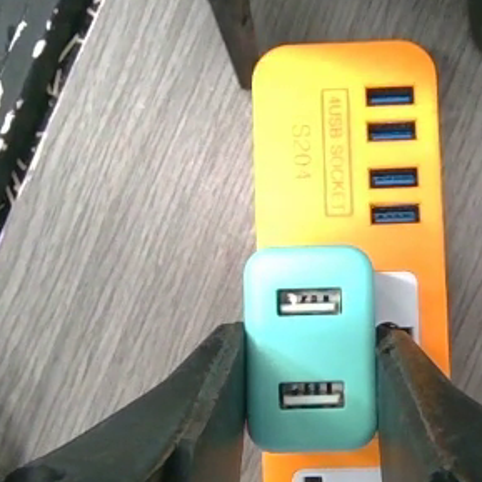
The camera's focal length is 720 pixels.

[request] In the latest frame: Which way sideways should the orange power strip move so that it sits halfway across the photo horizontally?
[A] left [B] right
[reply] [A] left
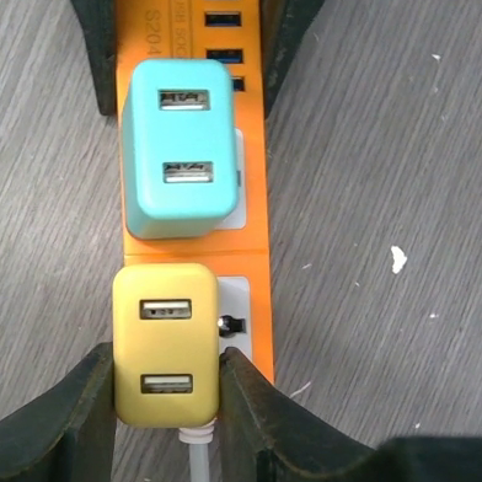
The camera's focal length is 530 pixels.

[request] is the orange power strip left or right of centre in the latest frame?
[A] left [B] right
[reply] [A] left
